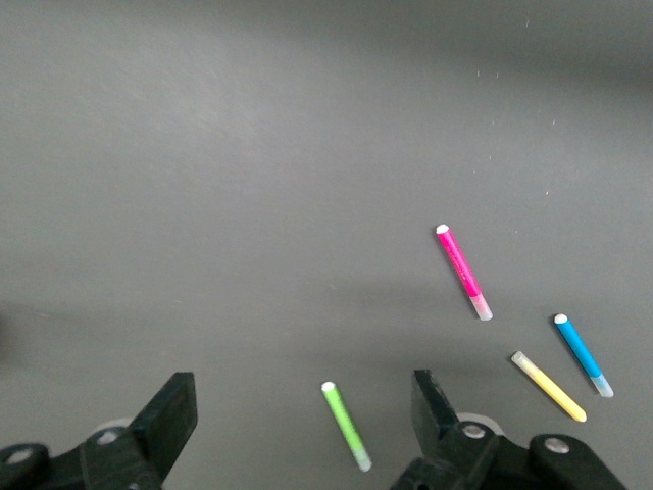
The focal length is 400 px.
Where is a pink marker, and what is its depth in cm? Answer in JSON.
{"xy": [447, 240], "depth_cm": 46.7}
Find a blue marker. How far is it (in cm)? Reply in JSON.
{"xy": [565, 327], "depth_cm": 48.8}
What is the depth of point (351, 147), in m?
0.456
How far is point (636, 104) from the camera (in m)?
0.456
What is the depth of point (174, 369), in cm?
49.6
